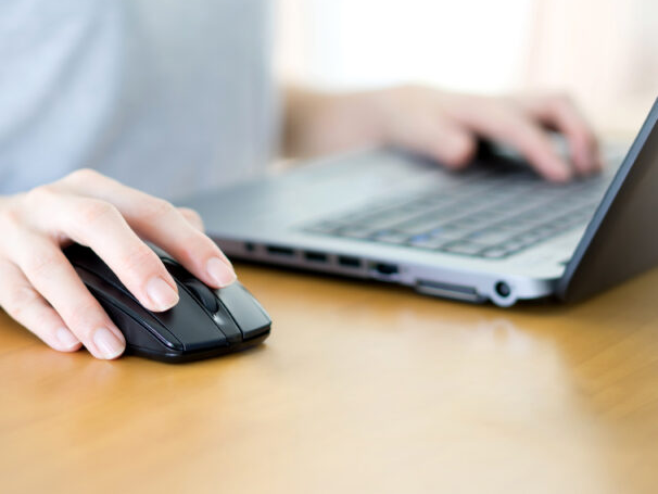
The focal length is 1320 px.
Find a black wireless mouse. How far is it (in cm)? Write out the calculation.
Pixel: (179, 324)
Endpoints: (64, 252), (264, 339)
Apparent span = sqrt((264 - 64)**2 + (339 - 252)**2) = 218 px
True span ~ 9.0 cm
Distance from the camera = focal length * true span / apparent span = 1320 * 9.0 / 218 = 54.5 cm
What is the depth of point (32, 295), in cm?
57.0
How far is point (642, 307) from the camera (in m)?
0.60
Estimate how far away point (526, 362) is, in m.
0.54
